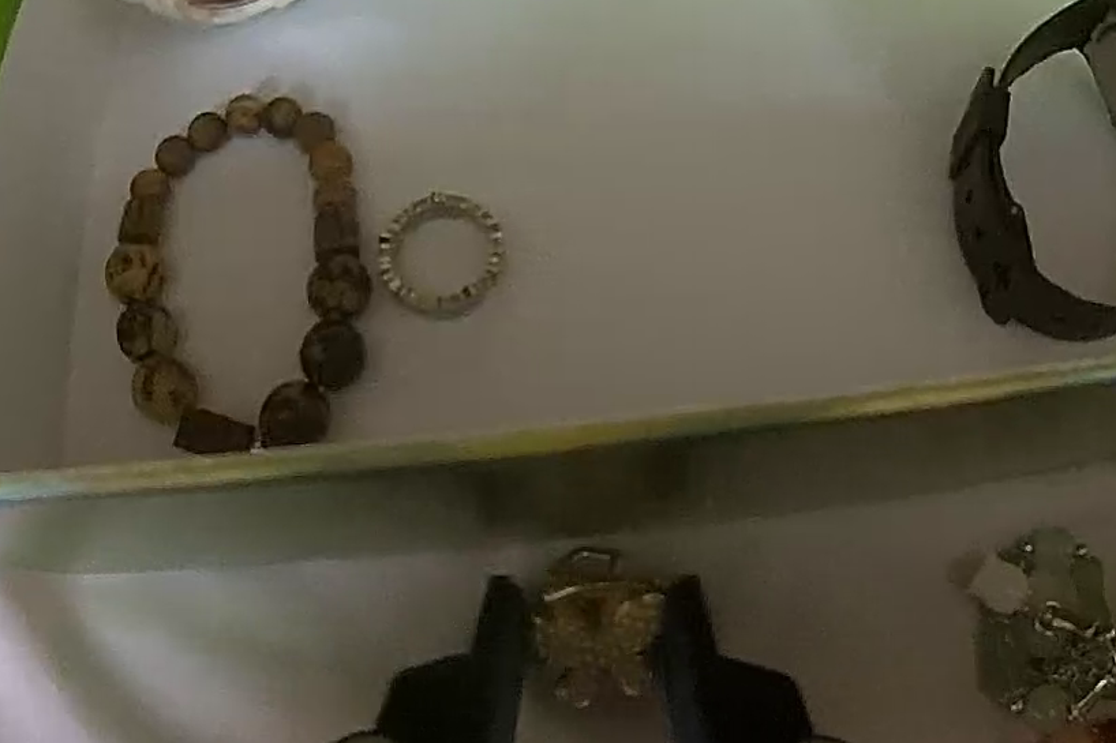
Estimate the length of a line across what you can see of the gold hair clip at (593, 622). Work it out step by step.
Physical span ≈ 2.4 cm
Endpoints: (581, 707), (604, 549)
Span in pixels = √((604 − 581)² + (707 − 549)²) = 160 px
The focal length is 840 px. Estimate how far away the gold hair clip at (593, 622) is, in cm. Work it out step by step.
Depth = focal length × physical span / span in pixels = 840 × 2.4 / 160 = 12.6 cm
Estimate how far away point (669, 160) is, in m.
0.148
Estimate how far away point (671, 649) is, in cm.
10.5
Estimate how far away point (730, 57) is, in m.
0.154
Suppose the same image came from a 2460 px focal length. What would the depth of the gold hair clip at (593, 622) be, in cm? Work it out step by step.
Depth = focal length × physical span / span in pixels = 2460 × 2.4 / 160 = 36.9 cm
